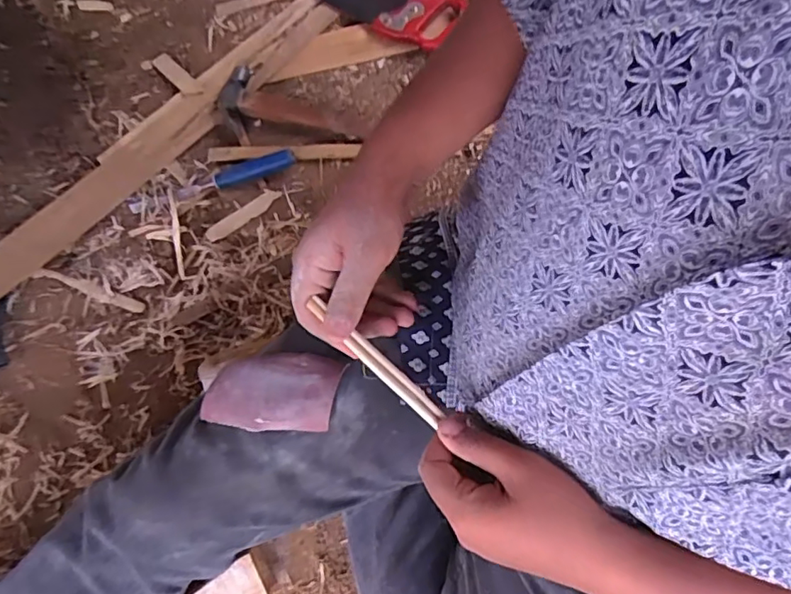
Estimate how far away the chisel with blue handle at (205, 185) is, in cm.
71.3
